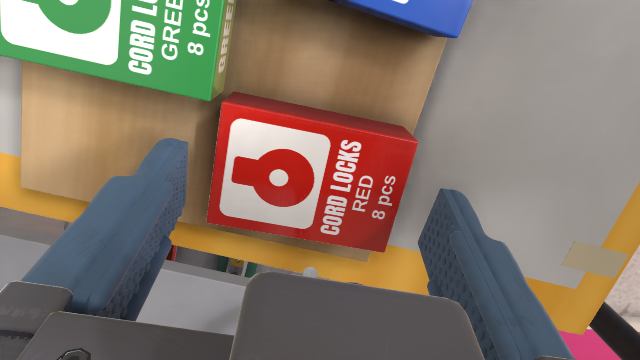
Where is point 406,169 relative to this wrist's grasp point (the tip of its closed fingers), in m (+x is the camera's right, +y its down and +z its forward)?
(0.038, -0.010, 0.006)

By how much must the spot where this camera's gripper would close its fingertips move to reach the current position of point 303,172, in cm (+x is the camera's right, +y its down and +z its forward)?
(-0.3, -0.9, 0.5)

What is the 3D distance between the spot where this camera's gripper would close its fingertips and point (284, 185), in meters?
0.01

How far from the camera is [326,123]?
0.16 m

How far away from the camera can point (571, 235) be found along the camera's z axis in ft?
0.72

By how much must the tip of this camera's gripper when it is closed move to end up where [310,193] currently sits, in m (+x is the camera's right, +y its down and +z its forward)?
(-0.001, 0.000, 0.008)

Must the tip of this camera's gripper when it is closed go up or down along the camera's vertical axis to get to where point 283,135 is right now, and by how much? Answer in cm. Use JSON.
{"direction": "up", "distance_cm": 2.3}

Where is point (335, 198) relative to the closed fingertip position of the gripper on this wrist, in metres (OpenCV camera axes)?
(0.010, 0.002, 0.009)

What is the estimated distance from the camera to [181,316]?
0.59 meters

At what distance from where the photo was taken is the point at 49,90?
0.568 feet

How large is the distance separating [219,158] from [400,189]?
74 mm

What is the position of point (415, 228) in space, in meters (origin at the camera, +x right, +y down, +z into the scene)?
(0.050, 0.025, 0.213)

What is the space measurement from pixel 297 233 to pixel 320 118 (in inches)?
1.95

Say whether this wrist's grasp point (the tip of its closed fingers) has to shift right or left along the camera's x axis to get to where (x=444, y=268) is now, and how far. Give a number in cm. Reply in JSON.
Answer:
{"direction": "right", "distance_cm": 4.6}

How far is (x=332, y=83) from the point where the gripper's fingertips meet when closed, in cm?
5.2

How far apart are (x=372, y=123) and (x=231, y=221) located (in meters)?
0.07

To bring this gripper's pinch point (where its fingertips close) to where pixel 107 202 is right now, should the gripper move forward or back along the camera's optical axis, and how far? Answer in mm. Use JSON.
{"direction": "back", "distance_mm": 50}

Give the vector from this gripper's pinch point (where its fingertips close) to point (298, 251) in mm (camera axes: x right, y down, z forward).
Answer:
(-8, 32, 58)

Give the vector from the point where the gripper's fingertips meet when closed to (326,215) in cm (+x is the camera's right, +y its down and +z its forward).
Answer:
(0.6, 0.9, 1.2)

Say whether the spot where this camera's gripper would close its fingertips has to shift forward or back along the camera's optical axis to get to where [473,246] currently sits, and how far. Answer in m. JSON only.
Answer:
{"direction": "back", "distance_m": 0.032}
